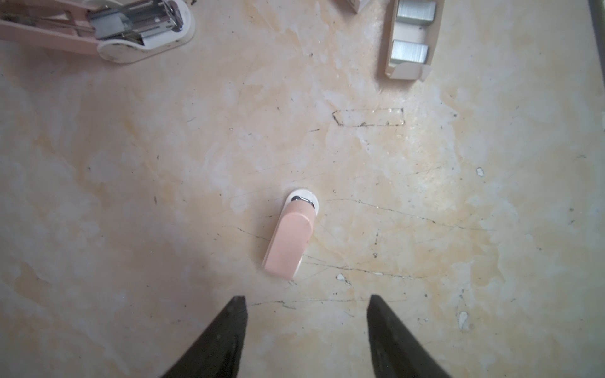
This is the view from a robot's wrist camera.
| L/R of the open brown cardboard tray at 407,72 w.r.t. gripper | right |
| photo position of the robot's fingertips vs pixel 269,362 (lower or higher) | higher |
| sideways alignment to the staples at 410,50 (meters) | right: 0.079 |
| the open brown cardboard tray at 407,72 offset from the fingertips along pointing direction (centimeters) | 10.6 |
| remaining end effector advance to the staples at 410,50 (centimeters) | 12.2 |
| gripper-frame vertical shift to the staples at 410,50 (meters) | up: 0.101 |
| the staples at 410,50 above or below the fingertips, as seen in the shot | above |
